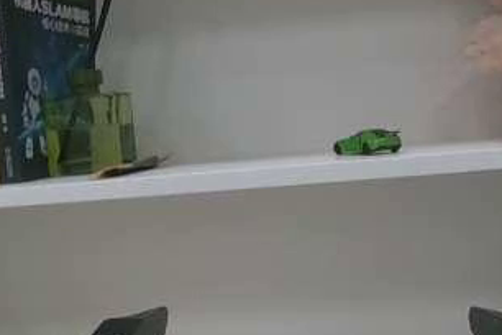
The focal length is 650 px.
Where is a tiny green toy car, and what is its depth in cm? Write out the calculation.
Position in the image: (369, 142)
Endpoints: (333, 147), (398, 138)
Apparent size = sqrt((398 - 333)^2 + (147 - 138)^2) = 66 px
Real size ≈ 7.0 cm
Distance from the camera = focal length * real size / apparent size = 650 * 7.0 / 66 = 68.9 cm
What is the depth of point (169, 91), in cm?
83.6
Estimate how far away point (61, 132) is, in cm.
72.8
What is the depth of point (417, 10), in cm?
79.7
